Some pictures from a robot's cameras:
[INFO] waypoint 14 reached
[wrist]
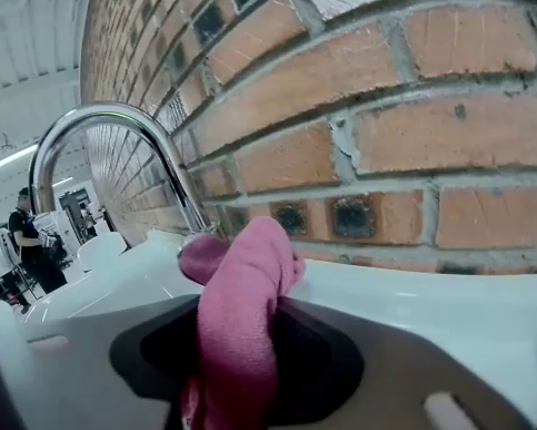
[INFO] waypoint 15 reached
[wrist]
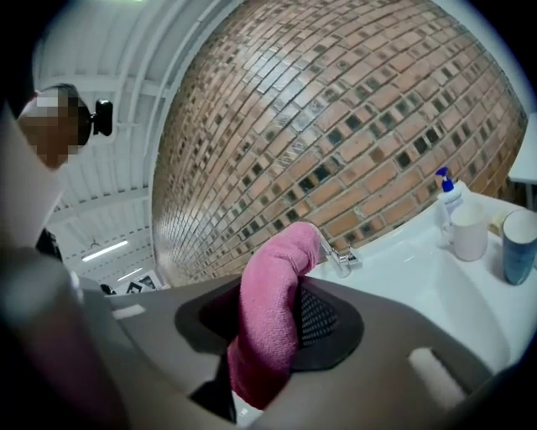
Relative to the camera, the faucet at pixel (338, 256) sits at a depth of 37 centimetres.
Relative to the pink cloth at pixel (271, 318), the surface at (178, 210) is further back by 102 centimetres.
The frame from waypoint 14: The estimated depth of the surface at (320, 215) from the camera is 16 centimetres.
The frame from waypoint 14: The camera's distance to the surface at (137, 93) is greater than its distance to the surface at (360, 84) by 15 centimetres.
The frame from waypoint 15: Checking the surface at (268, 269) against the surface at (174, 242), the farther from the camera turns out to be the surface at (174, 242).
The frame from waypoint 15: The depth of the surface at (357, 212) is 38 centimetres.
